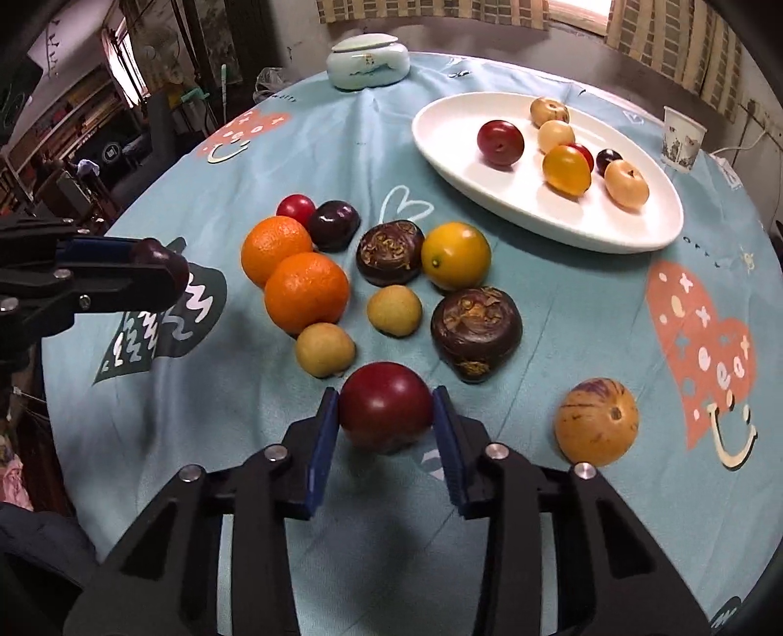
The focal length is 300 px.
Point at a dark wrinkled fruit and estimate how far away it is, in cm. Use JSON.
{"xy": [476, 333], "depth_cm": 13.1}
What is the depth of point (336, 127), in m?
0.291
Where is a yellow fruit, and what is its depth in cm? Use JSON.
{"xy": [455, 255], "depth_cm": 14.3}
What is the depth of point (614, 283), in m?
0.153
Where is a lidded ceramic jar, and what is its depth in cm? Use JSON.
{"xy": [368, 61], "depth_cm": 31.8}
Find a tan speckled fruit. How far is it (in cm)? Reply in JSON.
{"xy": [596, 421], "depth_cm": 9.5}
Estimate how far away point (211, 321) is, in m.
0.177
